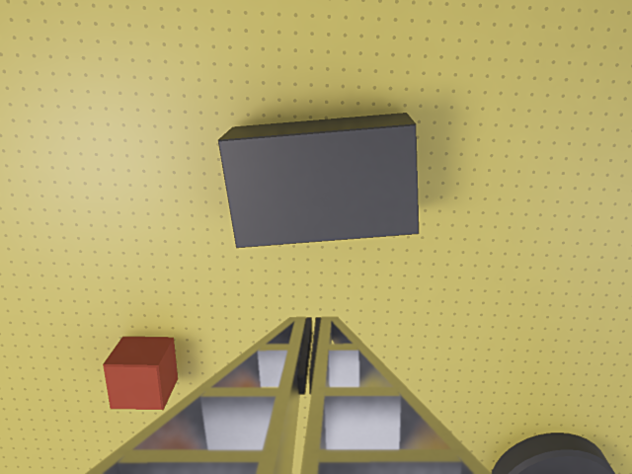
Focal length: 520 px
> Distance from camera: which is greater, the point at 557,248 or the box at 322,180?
the point at 557,248
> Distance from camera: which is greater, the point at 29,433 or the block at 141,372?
the point at 29,433
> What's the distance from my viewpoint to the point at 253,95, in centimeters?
29.5 centimeters
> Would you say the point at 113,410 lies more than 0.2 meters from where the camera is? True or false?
true
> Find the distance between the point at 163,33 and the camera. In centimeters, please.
28.5 centimeters
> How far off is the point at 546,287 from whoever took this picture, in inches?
13.0 inches
